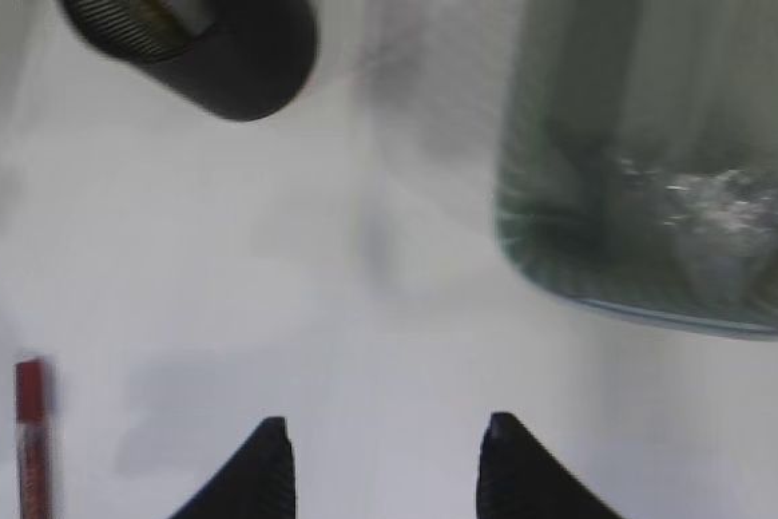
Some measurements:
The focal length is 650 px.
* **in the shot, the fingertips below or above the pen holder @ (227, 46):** below
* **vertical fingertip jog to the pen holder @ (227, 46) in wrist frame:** up: 5 cm
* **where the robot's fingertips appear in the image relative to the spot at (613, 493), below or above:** above
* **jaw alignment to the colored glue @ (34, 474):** left: 19 cm, down: 17 cm
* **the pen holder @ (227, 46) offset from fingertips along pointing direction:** 19 cm
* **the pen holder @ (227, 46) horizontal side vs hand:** left
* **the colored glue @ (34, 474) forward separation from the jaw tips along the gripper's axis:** 20 cm
